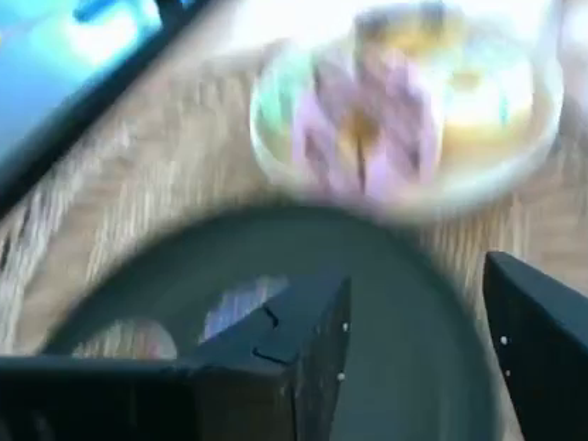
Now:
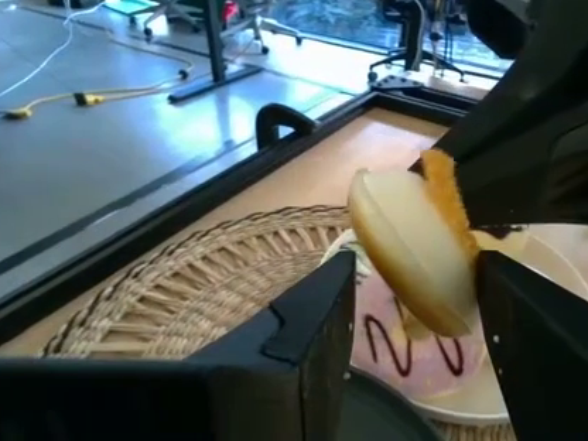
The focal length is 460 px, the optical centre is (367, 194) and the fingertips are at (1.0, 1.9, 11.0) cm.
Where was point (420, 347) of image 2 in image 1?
[373, 152]
